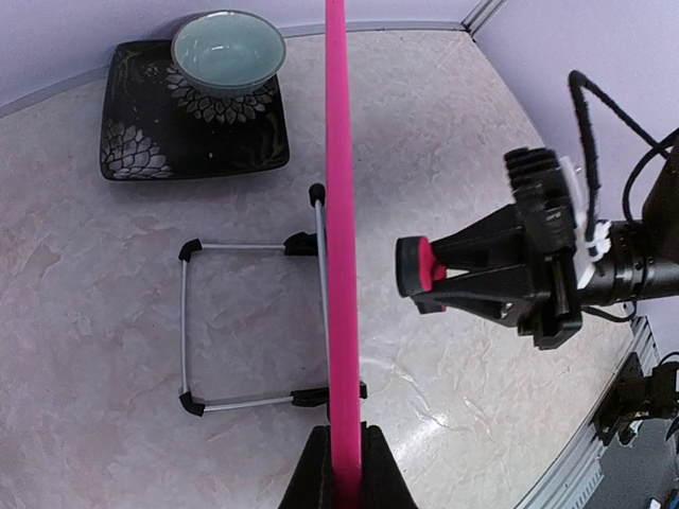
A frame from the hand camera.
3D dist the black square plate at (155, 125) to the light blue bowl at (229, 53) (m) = 0.116
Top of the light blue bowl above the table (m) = 0.073
